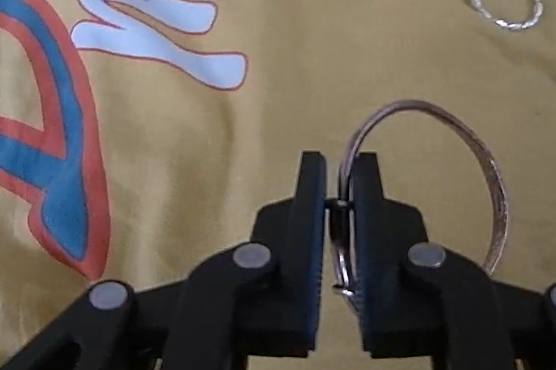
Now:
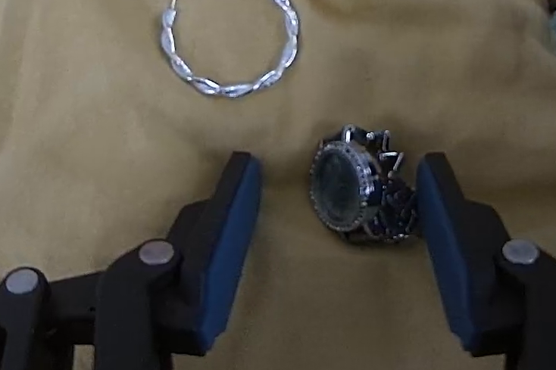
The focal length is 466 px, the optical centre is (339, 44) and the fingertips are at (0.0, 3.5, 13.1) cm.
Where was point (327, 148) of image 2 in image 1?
out of view
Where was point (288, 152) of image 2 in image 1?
[552, 56]
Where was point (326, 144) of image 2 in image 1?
out of view
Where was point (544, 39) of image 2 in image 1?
out of view
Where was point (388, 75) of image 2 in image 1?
out of view
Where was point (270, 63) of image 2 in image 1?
[529, 14]
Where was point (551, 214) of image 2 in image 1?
out of view
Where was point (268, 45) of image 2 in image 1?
[525, 5]
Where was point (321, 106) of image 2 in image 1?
out of view
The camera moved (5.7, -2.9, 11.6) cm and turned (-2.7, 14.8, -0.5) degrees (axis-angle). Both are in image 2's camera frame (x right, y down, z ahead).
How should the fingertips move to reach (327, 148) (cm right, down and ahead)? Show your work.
Same point in image 1: out of view, so can't triangulate
Depth by eye ≈ 11.1 cm
Right of the camera = (x − centre x) × depth / focal length = (327 − 339) × 11.1 / 466 = -0.3 cm
Down from the camera = (y − centre y) × depth / focal length = (148 − 44) × 11.1 / 466 = 2.5 cm
From the fingertips = (right, down, depth) − fingertips = (-0.3, 2.5, 11.1) − (0.0, 3.5, 13.1) = (-0.3, -1.0, -2.0) cm
Between the fingers? maybe
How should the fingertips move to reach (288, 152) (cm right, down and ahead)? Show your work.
Same point in image 1: (552, 56)
Lens distortion: too large to triangulate
Depth by eye ≈ 11.3 cm
Right of the camera = (x − centre x) × depth / focal length = (288 − 339) × 11.3 / 466 = -1.2 cm
Down from the camera = (y − centre y) × depth / focal length = (152 − 44) × 11.3 / 466 = 2.6 cm
From the fingertips = (right, down, depth) − fingertips = (-1.2, 2.6, 11.3) − (0.0, 3.5, 13.1) = (-1.2, -0.9, -1.8) cm
Between the fingers? maybe
